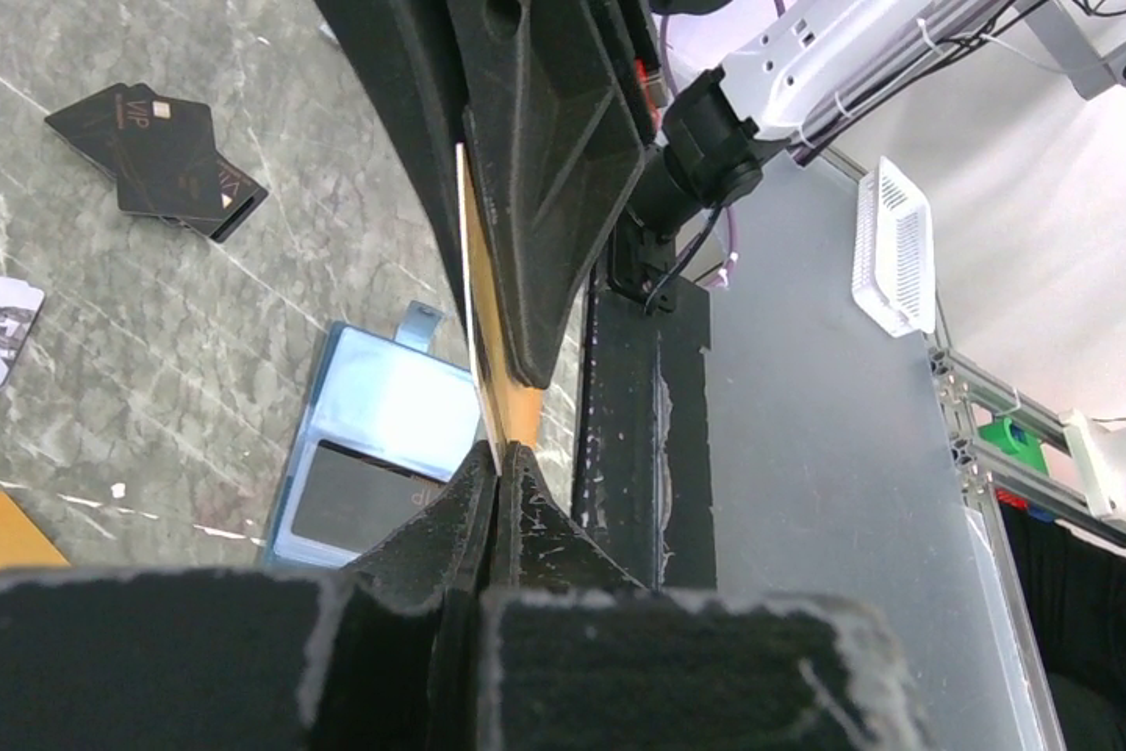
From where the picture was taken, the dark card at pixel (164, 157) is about 39 cm away.
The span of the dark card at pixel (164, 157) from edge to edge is 5 cm.
